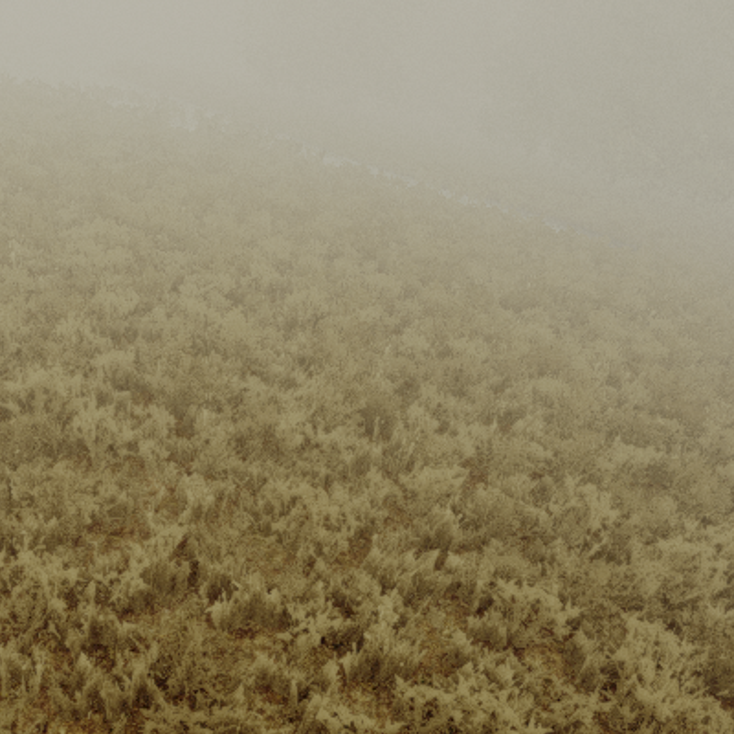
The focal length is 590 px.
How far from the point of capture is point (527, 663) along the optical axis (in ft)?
14.7

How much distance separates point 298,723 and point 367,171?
67.2ft

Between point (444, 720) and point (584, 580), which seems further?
point (584, 580)

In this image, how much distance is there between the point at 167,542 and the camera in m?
4.16

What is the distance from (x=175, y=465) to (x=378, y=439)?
98.4 inches

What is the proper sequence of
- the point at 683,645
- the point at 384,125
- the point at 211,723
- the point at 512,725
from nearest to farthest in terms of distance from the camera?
the point at 211,723 < the point at 512,725 < the point at 683,645 < the point at 384,125

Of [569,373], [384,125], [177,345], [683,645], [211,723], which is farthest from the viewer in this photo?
[384,125]

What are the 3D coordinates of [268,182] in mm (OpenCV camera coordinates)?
(-2914, -5272, 17062)

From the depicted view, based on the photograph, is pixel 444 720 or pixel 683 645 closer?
pixel 444 720

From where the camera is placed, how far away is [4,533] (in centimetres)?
381

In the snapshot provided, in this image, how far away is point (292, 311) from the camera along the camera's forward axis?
28.0ft

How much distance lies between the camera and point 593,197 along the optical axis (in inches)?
1189

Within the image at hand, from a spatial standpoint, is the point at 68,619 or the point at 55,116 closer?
the point at 68,619

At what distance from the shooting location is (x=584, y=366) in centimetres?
939

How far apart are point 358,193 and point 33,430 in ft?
48.9

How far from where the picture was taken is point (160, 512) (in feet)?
15.5

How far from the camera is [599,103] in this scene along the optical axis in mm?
33159

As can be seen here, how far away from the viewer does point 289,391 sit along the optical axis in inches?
258

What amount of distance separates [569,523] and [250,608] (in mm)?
3324

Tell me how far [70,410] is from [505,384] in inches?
240
